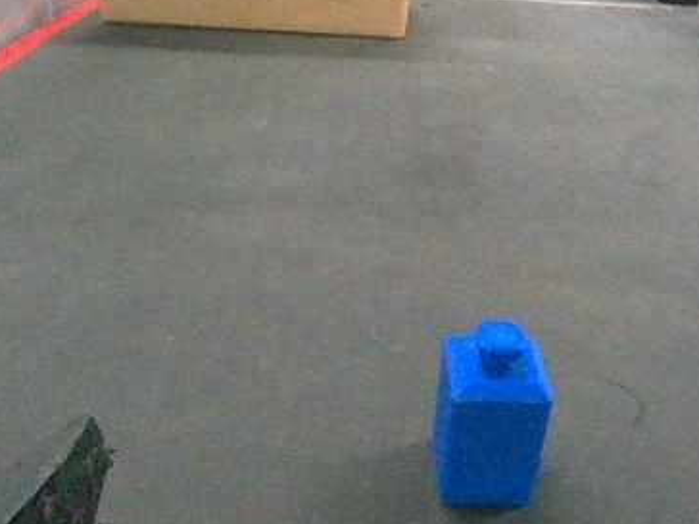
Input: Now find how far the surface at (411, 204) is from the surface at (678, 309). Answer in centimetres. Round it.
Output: 24 centimetres
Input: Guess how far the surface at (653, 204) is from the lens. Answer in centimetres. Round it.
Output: 68 centimetres
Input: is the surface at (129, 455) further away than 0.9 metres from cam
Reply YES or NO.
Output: NO
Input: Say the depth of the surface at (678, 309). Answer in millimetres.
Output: 523 millimetres
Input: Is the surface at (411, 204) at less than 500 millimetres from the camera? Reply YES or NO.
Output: NO
